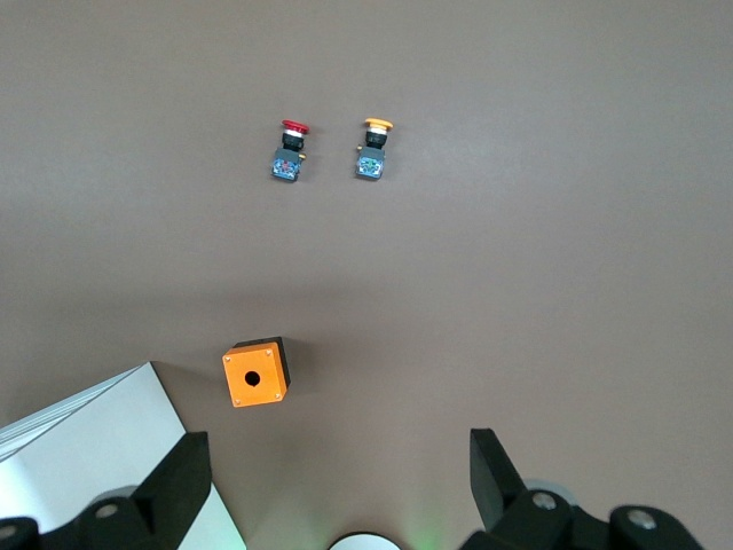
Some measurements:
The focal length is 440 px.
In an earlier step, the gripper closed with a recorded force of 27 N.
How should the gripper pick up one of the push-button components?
It should grasp the component gently by the sides of its body, without pressing on the cap.
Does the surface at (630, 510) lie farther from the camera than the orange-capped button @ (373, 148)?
No.
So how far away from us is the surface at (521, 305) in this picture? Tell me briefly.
Measured from the camera, the surface at (521, 305) is 65.3 centimeters away.
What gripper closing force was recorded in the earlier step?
27 N.
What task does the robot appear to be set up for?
It appears to be set up to assemble a push button into a small enclosure with a hole.
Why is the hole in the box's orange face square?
It is not square; the hole is round.
